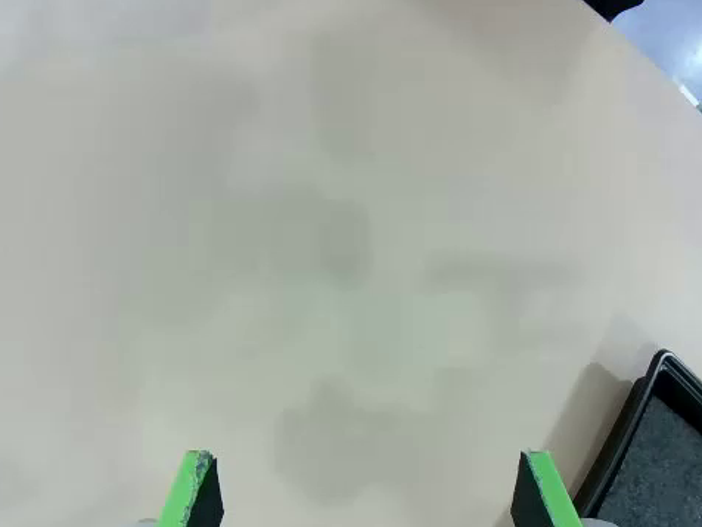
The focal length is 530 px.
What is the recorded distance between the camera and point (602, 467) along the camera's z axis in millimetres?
234

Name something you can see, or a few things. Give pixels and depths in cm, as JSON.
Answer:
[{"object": "shallow black tray", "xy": [679, 462], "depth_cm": 25.2}]

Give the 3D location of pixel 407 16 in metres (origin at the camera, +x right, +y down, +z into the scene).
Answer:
(0.035, -0.153, 0.304)

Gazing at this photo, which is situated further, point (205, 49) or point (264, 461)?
point (205, 49)

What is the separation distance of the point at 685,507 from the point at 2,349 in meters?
0.389

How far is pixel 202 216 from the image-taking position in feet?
0.839

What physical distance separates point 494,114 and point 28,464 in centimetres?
31.6

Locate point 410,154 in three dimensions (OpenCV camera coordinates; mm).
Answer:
(32, -59, 281)

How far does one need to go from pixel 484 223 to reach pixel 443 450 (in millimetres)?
121

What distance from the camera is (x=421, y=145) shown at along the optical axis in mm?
284

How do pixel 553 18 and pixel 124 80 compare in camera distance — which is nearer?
pixel 124 80

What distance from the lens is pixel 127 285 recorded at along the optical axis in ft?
0.794

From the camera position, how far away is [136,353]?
0.235 metres

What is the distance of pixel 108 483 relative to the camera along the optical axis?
0.219 metres

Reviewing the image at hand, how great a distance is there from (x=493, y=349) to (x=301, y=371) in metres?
0.099

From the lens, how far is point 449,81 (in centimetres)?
29.7

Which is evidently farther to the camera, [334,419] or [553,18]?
[553,18]

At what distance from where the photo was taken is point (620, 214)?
29.7 cm
